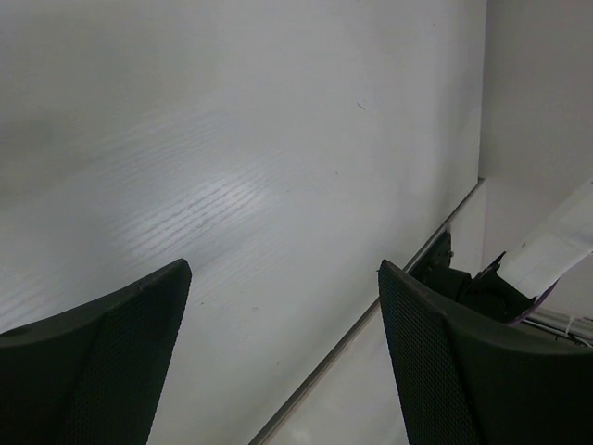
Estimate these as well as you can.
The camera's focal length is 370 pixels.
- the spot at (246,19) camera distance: 24.2 cm
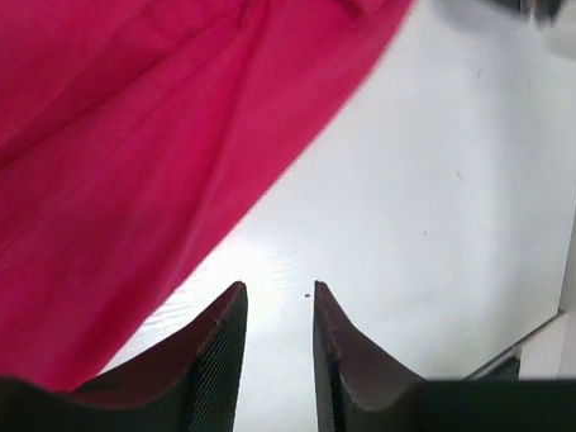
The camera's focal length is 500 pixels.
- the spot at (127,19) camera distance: 21.7 cm
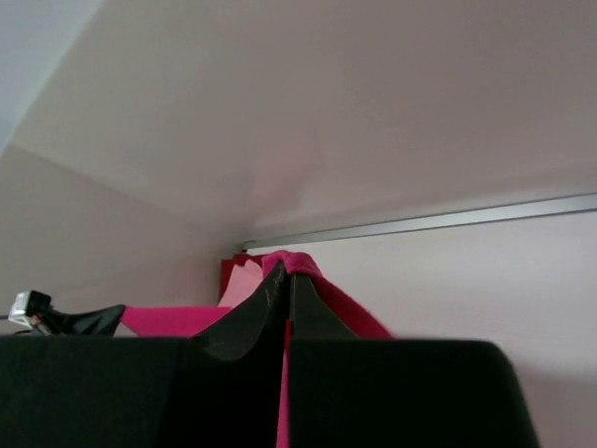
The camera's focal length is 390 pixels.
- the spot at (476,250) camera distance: 58.5 cm
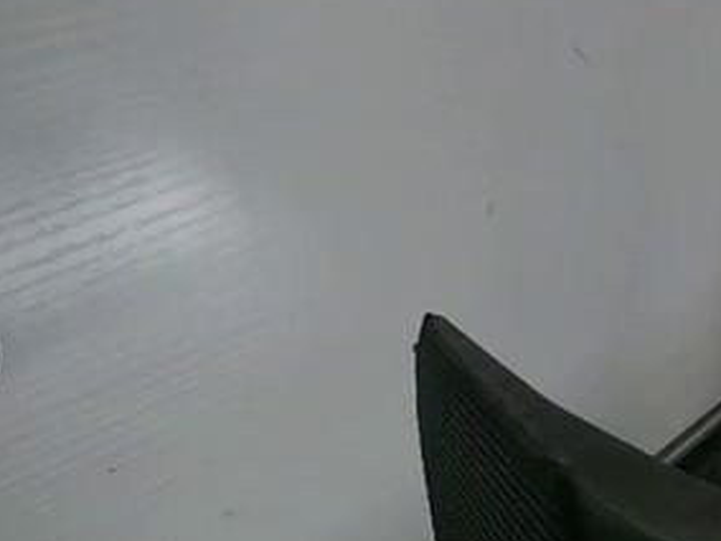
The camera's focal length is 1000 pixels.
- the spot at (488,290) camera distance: 39.7 cm
